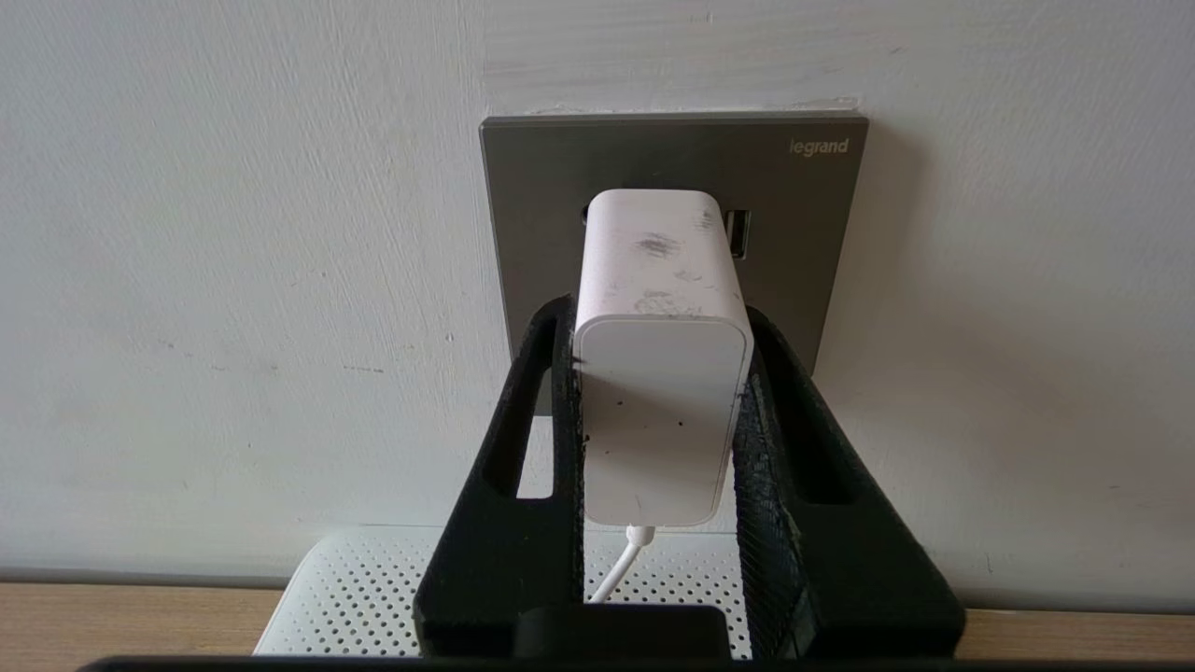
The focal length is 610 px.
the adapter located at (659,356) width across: 3.0 centimetres
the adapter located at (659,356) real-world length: 7.2 centimetres
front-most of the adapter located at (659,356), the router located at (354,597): the adapter
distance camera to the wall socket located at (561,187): 13.5 centimetres
